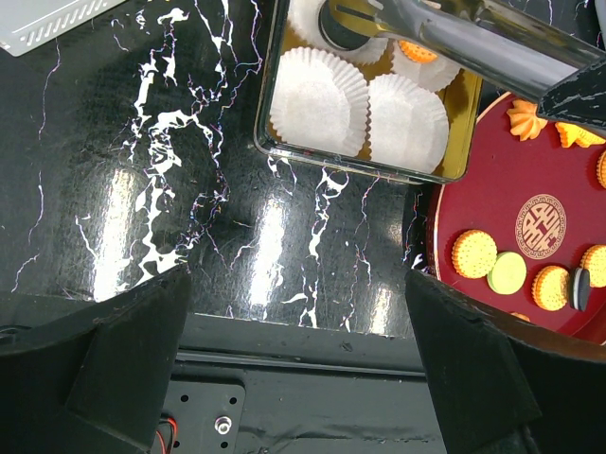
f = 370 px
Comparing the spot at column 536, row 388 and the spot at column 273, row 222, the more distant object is the spot at column 273, row 222.
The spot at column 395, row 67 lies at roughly 32.1cm from the camera.
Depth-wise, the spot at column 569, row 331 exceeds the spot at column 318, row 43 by 12.6cm.
